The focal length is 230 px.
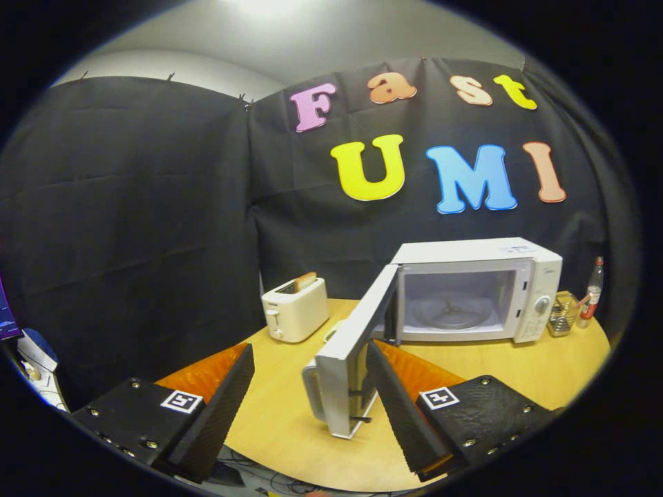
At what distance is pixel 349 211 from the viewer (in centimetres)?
95.2

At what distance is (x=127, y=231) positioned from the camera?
1.771 feet

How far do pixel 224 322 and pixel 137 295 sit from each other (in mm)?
420

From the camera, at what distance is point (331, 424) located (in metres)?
0.198

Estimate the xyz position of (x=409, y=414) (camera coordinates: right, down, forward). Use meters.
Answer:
(0.034, 0.074, 0.061)

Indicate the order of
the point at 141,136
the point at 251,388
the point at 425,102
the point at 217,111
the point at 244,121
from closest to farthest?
1. the point at 251,388
2. the point at 141,136
3. the point at 425,102
4. the point at 217,111
5. the point at 244,121

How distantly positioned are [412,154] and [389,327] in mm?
751

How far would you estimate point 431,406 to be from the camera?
5.9cm

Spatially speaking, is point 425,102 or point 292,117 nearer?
point 425,102

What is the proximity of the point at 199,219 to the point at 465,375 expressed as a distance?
104.5cm

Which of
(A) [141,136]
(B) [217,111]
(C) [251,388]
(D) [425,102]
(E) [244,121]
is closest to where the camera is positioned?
(C) [251,388]

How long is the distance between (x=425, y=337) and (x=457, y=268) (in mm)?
220

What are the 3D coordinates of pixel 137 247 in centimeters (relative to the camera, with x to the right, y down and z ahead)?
(-67.0, -1.4, 57.2)

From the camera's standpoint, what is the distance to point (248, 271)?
1.017m

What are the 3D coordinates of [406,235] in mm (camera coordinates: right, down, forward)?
(301, -60, 872)

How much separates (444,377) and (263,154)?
121.3 centimetres

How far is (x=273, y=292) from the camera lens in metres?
0.620

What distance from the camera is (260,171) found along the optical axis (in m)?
1.059

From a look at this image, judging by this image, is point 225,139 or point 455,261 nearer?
point 455,261

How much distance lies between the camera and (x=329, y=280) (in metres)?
1.013

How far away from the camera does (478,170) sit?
2.299 feet

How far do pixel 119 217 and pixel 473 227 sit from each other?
129.2cm

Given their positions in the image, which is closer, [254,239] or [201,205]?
[201,205]
